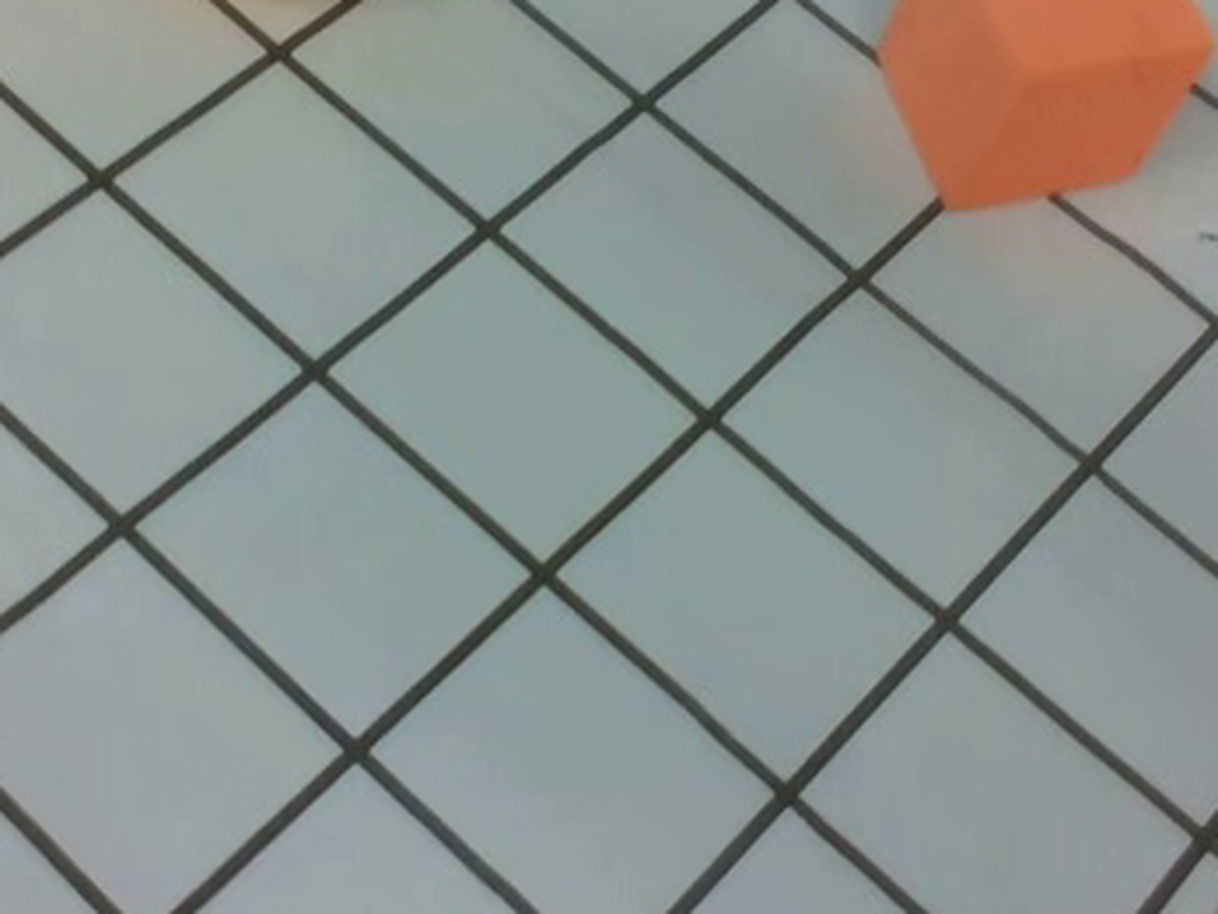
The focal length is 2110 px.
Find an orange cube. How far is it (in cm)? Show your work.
Location: (1048, 47)
Opposite edges: (886, 74), (1202, 14)
Apparent size = √((1202 - 886)² + (74 - 14)²) = 322 px
True size ≈ 5.4 cm
Depth = focal length × true size / apparent size = 2110 × 5.4 / 322 = 35.4 cm
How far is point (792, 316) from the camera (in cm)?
35.7
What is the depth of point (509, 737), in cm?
31.1
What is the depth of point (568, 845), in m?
0.30
